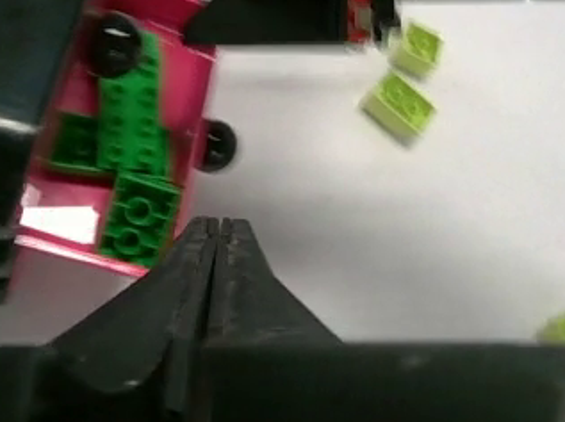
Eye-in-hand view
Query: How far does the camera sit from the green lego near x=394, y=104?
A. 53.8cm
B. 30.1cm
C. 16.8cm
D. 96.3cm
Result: A
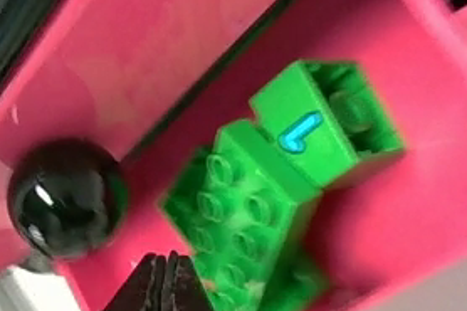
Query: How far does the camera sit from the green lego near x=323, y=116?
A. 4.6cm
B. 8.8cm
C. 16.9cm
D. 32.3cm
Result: C
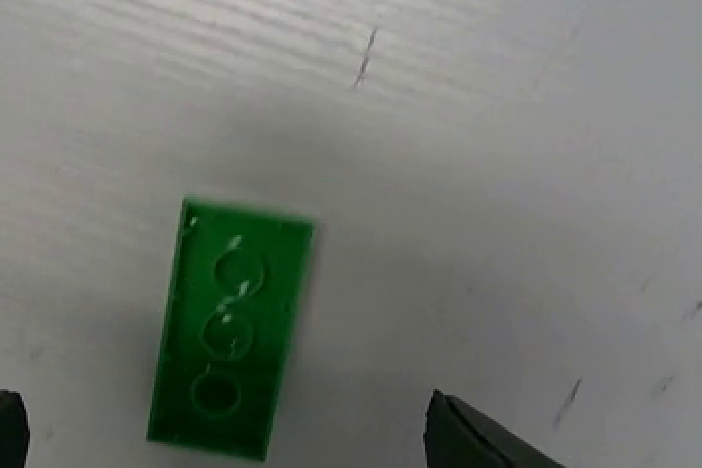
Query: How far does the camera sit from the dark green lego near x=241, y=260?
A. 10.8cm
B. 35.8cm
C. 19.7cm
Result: C
